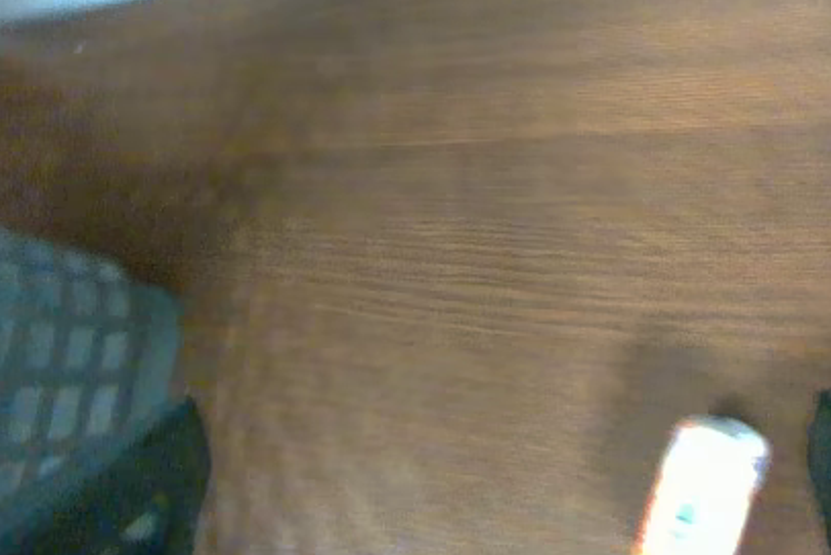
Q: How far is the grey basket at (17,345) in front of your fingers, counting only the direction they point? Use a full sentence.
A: Looking down the gripper's axis, the fingertips are behind the grey basket at (17,345) by 19.9 cm.
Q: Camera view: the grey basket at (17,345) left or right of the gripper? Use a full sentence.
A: To reach the grey basket at (17,345), the hand has to go left.
